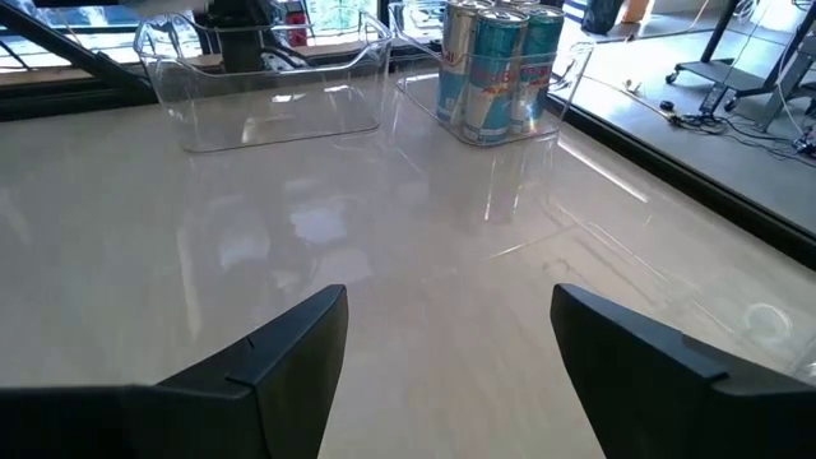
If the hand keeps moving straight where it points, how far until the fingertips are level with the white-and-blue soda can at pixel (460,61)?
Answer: 0.406 m
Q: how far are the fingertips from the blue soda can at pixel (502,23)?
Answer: 0.378 m
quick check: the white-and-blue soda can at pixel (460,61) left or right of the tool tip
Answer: right
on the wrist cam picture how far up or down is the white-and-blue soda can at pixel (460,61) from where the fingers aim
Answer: up 0.070 m
